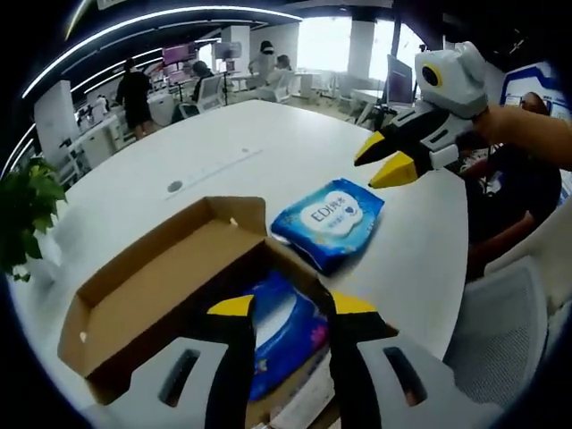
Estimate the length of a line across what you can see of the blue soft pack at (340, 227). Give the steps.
Real size ~ 11.6 cm
Opposite edges: (304, 198), (364, 246)
Size in pixels = sqrt((364 - 304)**2 + (246 - 198)**2) = 77 px
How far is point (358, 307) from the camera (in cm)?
8.6
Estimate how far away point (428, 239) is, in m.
0.293
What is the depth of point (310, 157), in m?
0.472
